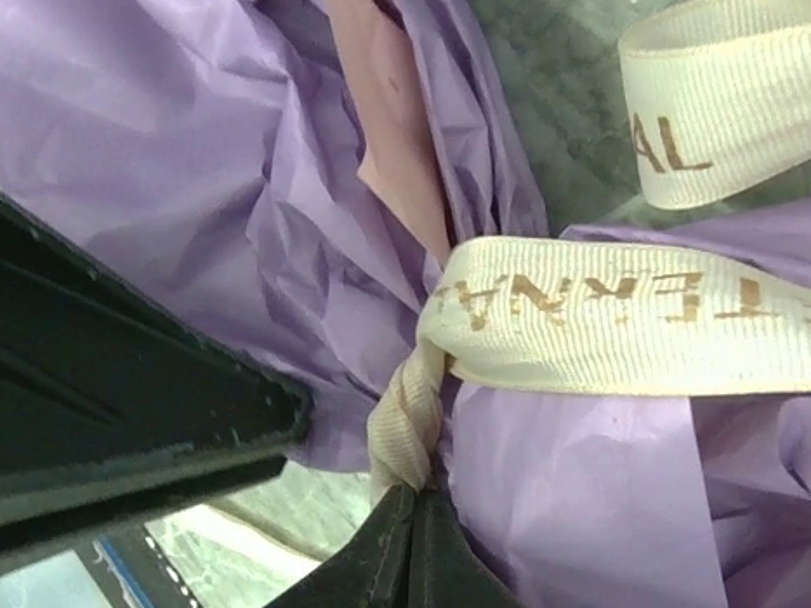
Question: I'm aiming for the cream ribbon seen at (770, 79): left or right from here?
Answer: Right.

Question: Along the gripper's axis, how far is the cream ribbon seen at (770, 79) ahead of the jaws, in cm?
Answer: 1.6 centimetres.

